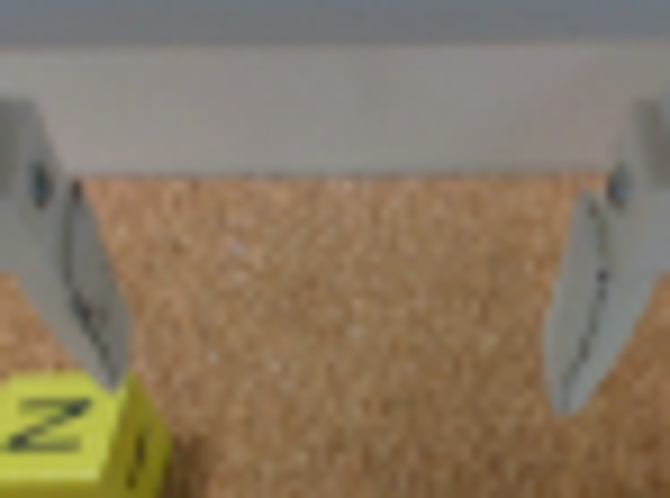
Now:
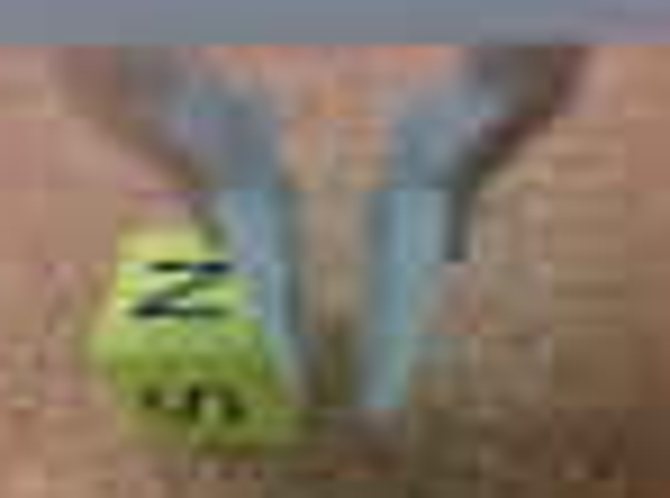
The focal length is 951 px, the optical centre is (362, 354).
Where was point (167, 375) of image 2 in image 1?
[32, 495]
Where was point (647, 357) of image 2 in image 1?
[429, 458]
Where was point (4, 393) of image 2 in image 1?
out of view
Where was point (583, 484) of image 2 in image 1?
out of view
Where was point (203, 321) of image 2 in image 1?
[61, 450]
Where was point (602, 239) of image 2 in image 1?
[403, 360]
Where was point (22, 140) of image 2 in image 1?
out of view
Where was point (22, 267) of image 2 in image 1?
out of view
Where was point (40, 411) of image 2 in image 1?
out of view
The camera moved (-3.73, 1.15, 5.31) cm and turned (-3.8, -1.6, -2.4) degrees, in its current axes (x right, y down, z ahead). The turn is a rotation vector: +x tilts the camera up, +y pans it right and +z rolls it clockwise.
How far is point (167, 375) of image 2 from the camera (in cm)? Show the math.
In image 1: (32, 495)
Lens distortion: small
Without the rotation = (32, 495) rotated by (3.8, 1.6, 2.4) degrees = (59, 417)
Disparity in x = 59 - 167 = -108 px
Pixels from centre = 59 - 362 = -303 px
Depth = (focal length * move right - pixels from centre * move ahead) / disparity = (951 * (-3.73) - (-303) * 5.31) / (-108) = (-3547.23 - (-1608.93)) / (-108) = -1938.3 / (-108) = 17.9 cm
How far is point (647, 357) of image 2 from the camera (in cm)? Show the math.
In image 1: (429, 458)
Lens distortion: small
Without the rotation = (429, 458) rotated by (3.8, 1.6, 2.4) degrees = (452, 398)
Disparity in x = 452 - 647 = -195 px
Pixels from centre = 452 - 362 = 90 px
Depth = (focal length * move right - pixels from centre * move ahead) / disparity = (951 * (-3.73) - 90 * 5.31) / (-195) = (-3547.23 - 477.9) / (-195) = -4025.13 / (-195) = 20.6 cm
